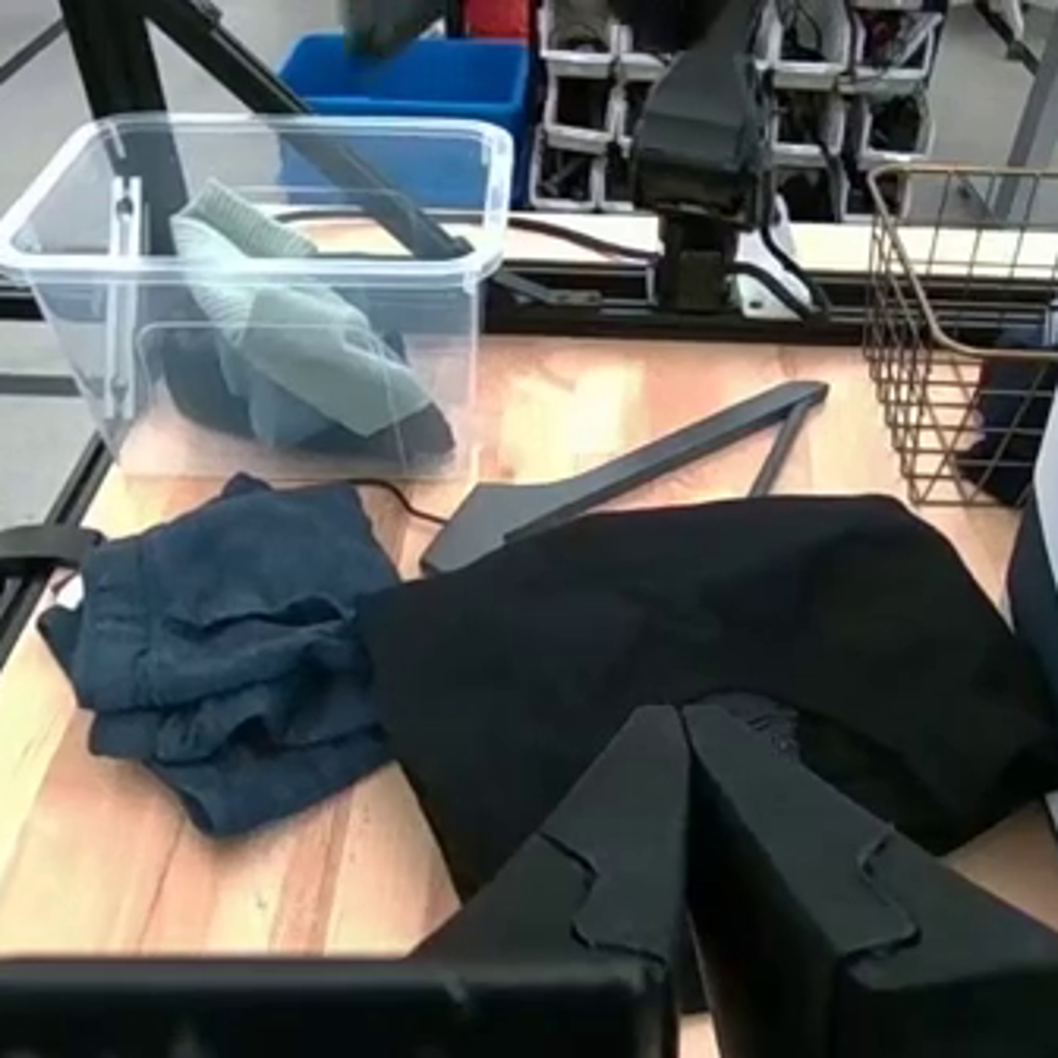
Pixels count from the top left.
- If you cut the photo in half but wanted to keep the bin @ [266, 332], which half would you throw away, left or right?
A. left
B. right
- B.
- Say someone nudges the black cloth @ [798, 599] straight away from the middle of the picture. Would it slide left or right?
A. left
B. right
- B.
